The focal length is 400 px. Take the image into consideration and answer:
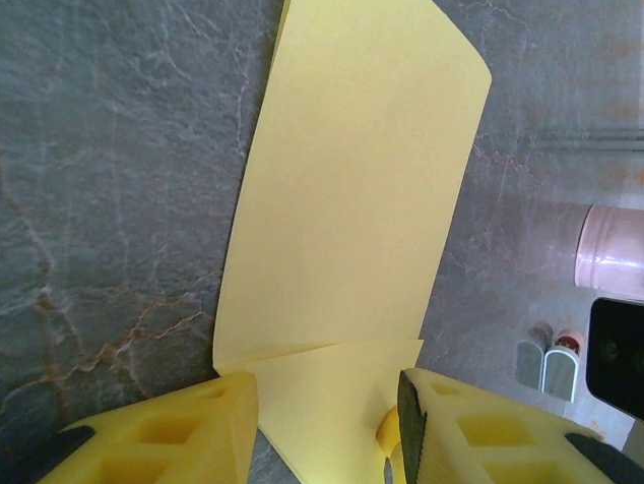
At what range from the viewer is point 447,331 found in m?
0.189

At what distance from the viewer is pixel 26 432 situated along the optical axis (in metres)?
0.064

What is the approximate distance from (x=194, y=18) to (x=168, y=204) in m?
0.035

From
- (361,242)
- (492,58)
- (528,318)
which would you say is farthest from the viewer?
(528,318)

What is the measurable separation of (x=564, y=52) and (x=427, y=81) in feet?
0.590

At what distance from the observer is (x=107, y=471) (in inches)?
2.35

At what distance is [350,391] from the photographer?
5.25 inches

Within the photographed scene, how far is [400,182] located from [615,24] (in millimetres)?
360

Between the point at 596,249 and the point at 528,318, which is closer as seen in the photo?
the point at 528,318

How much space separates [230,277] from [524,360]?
308 millimetres

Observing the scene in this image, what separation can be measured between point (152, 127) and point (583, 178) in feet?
1.339

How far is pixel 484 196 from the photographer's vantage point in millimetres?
193

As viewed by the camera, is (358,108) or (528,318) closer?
(358,108)

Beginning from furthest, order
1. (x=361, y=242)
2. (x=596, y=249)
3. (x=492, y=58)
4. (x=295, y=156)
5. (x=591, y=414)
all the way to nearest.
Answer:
(x=591, y=414) > (x=596, y=249) > (x=492, y=58) > (x=361, y=242) > (x=295, y=156)

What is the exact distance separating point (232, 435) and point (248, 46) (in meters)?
0.079

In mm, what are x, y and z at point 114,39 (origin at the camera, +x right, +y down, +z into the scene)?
(-34, -33, 64)

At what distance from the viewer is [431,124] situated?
0.142 metres

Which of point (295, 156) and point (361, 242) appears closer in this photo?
point (295, 156)

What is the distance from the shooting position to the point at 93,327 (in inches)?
2.72

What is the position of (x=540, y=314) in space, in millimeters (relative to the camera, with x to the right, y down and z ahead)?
(184, 61, 336)

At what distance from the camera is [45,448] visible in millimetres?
60

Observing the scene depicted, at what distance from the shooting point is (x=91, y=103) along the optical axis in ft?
0.206

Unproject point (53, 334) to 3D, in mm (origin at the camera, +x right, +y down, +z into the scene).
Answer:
(-44, 15, 65)
